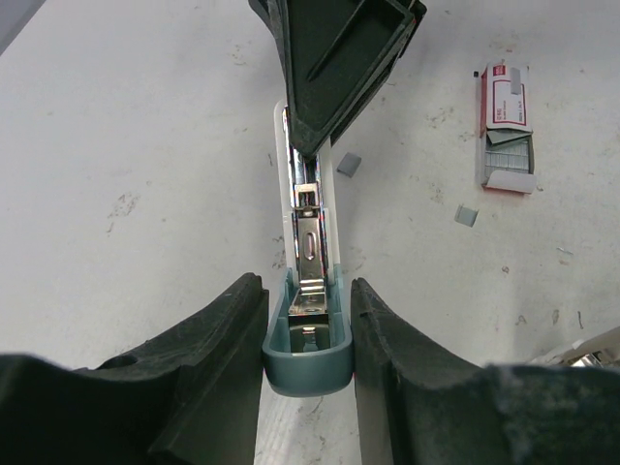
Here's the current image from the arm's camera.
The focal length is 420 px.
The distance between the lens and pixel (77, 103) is 40 cm.
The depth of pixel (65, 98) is 40 cm.
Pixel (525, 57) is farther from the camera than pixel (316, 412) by 11 cm.
